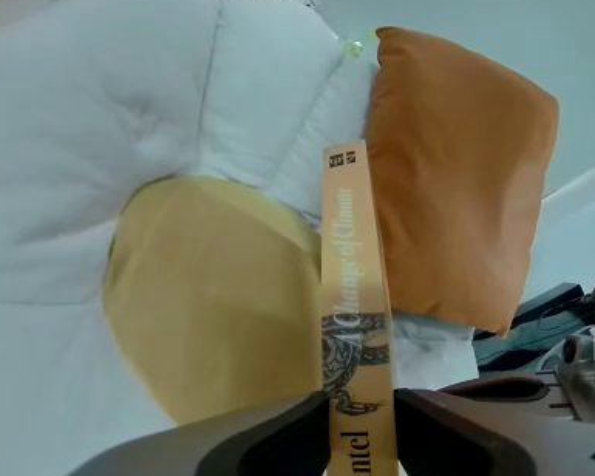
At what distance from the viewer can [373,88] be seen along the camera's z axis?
0.380 m

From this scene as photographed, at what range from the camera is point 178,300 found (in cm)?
19.6

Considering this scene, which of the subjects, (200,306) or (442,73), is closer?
(200,306)

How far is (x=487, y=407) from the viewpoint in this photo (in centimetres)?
4.8

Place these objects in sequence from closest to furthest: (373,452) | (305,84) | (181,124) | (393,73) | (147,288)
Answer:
(373,452) < (147,288) < (181,124) < (393,73) < (305,84)

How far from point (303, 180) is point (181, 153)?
0.210 m

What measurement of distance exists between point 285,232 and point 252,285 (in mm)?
94

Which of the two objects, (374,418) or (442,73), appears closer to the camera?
(374,418)

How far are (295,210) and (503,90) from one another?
1.381ft

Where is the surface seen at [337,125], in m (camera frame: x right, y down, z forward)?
(0.065, -0.203, 0.410)

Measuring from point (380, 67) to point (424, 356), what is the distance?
0.518 m

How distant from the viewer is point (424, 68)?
0.989ft

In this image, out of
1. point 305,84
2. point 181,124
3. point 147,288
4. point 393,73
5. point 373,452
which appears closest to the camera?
point 373,452

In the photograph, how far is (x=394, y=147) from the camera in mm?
313

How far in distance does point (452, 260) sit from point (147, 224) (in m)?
0.358

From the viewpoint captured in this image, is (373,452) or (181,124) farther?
(181,124)

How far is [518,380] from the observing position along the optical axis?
10.5 centimetres

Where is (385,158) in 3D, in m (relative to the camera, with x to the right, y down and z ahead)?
(0.122, -0.119, 0.322)

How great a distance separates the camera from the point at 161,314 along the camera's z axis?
183 mm

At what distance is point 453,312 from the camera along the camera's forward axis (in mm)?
292

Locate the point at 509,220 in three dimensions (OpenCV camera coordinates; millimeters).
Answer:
(308, -41, 263)

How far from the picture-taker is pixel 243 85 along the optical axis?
328 mm

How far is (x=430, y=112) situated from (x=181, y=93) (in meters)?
0.314
